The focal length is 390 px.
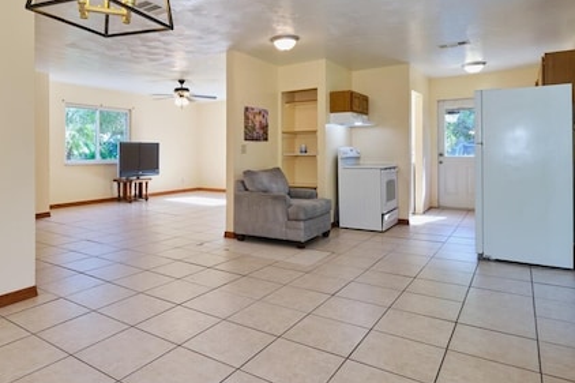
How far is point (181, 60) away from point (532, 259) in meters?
5.03

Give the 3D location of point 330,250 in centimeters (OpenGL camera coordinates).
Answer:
(49, -68, -476)

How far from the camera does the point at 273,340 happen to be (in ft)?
8.21

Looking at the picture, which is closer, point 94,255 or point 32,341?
point 32,341

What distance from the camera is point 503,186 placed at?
4.26 meters

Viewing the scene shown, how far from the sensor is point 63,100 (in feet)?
24.9

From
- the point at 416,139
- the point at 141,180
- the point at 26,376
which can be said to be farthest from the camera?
the point at 141,180

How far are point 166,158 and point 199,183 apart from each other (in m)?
1.48

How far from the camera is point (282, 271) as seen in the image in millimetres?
3893

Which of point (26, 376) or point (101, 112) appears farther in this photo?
point (101, 112)

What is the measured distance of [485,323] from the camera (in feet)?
9.40

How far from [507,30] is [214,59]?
12.4 ft

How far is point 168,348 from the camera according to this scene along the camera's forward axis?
7.71ft

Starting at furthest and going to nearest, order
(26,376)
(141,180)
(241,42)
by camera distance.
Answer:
(141,180), (241,42), (26,376)

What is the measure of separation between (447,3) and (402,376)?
3.29 metres

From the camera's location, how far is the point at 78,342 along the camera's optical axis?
237 cm

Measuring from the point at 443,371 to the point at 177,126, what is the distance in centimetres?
938

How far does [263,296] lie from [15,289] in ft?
6.41

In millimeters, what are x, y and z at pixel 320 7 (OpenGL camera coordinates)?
(310, 1787, -3676)

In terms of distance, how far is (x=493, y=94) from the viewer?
4.26 metres

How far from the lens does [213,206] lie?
27.1 feet

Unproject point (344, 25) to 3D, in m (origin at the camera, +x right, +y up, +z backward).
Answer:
(0.61, 1.84, -4.21)

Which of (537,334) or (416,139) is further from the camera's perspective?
(416,139)
